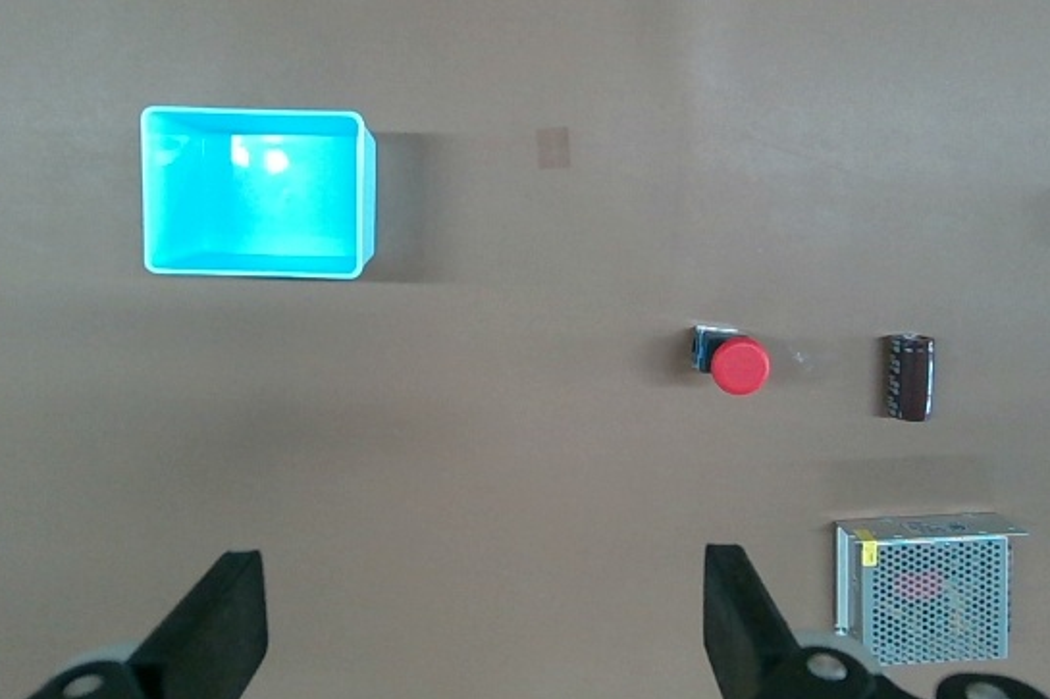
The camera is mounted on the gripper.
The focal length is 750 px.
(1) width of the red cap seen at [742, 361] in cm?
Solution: 3.8
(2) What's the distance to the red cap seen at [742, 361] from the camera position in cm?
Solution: 49.1
